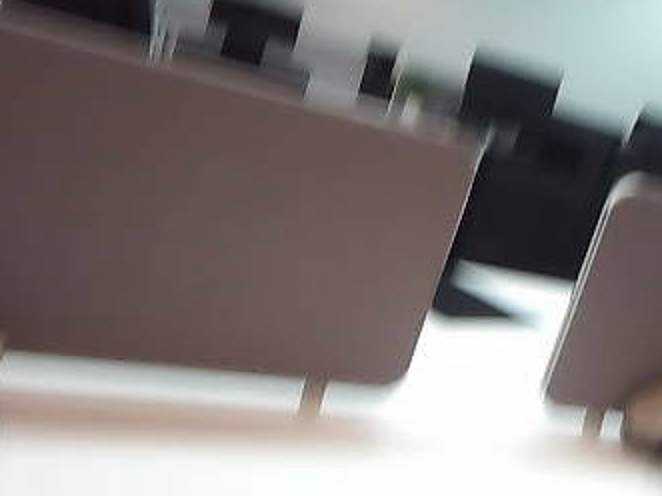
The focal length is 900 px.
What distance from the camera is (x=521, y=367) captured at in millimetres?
1349

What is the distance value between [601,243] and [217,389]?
47.5 cm

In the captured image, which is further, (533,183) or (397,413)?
(533,183)

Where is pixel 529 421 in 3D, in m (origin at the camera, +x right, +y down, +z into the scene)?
(0.253, 0.224, 1.147)

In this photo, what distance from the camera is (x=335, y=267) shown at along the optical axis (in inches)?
37.85

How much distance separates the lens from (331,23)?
211.81 inches

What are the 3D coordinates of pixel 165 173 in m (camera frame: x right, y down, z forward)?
(-0.152, -0.070, 0.873)

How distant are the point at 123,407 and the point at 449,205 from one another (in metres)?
0.387

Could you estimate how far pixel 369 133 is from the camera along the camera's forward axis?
3.033 ft

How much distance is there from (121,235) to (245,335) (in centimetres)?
16.5

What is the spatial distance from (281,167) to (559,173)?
78.99 inches

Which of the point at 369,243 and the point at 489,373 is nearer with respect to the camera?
the point at 369,243

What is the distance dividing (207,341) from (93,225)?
0.546 ft

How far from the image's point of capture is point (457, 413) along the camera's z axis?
3.632 feet

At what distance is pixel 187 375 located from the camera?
96.4 cm

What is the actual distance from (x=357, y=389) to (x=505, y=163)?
171.3 cm

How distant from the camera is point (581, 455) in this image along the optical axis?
1078 mm

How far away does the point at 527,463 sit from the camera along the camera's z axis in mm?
1018

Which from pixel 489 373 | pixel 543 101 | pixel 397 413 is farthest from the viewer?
pixel 543 101

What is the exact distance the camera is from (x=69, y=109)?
2.718 ft

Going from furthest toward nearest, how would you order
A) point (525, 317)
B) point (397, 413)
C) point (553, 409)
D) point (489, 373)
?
point (525, 317)
point (489, 373)
point (553, 409)
point (397, 413)

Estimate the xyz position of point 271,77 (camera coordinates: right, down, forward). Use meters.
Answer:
(-0.204, -0.593, 3.210)
